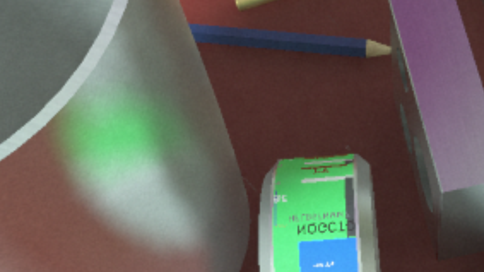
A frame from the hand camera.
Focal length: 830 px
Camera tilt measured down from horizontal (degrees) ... 62 degrees
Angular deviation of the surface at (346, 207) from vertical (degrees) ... 76 degrees
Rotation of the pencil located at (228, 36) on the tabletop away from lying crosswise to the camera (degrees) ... 12 degrees
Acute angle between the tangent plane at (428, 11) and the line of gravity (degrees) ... 90 degrees
